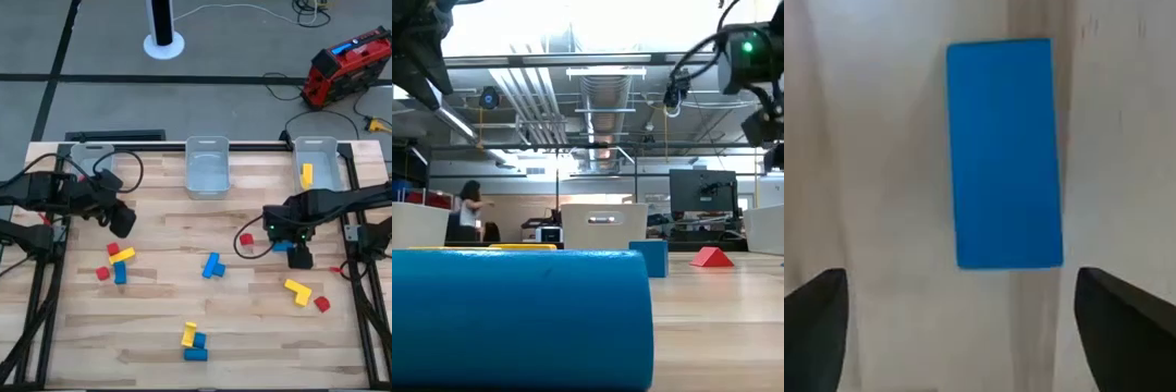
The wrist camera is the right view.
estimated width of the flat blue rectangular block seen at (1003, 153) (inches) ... 1.1
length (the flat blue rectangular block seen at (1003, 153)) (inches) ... 2.3
